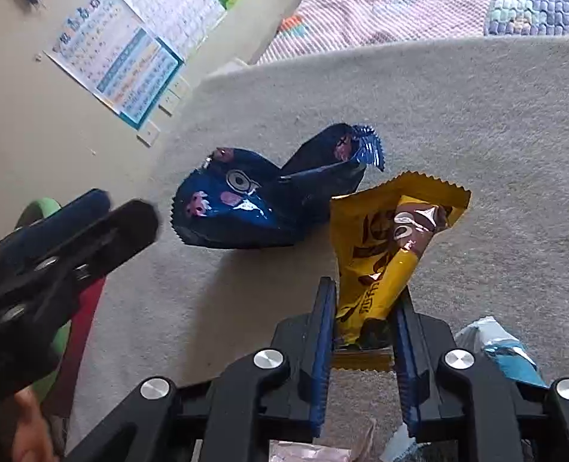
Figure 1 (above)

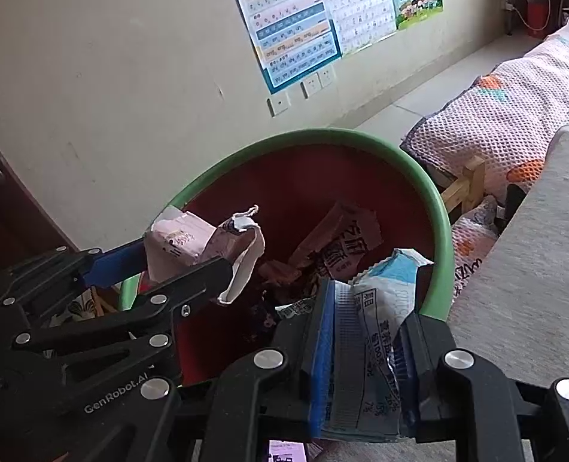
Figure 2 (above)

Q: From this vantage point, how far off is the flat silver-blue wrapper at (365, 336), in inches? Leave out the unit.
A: 3.8
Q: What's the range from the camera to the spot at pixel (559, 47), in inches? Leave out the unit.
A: 37.8
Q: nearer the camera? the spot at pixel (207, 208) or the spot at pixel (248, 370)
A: spot at pixel (248, 370)
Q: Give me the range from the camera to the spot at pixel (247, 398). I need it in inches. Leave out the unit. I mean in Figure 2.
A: 2.7
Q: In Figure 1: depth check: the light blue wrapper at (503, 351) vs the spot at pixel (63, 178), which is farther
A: spot at pixel (63, 178)
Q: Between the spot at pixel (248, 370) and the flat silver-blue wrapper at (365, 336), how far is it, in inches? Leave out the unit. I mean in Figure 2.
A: 1.4
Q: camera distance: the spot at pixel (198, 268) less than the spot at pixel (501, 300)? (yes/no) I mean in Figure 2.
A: yes
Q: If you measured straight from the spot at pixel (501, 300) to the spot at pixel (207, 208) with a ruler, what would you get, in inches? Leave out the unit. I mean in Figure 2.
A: 10.3
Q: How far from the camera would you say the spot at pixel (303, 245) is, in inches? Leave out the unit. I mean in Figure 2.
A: 14.1
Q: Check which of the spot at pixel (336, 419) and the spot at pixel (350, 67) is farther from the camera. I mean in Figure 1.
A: spot at pixel (350, 67)
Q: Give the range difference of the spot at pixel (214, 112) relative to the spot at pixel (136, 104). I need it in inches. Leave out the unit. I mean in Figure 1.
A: -45.5
